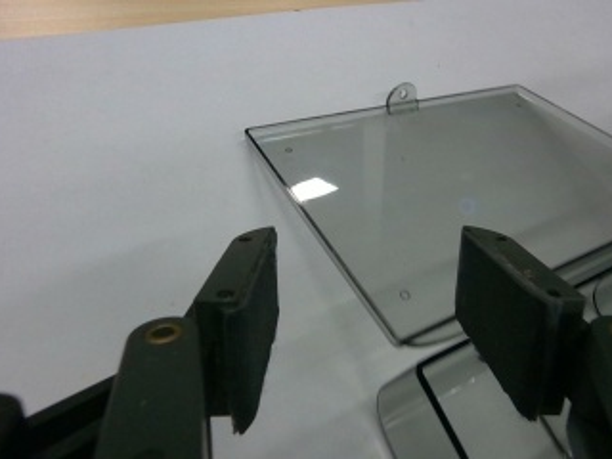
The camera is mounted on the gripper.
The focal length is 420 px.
Operator: what is distance of the point at (163,67) to the camera
Robot: 21.2cm.
Operator: ok so the point at (611,23) and the point at (427,44), which one is further away from the camera in this shot
Robot: The point at (611,23).
Operator: Distance from camera to the point at (92,270): does it exceed 9cm? Yes or no?
Robot: Yes.
Operator: Determine whether the point at (65,111) is positioned farther from the camera than the point at (549,347). Yes or no?
Robot: Yes.
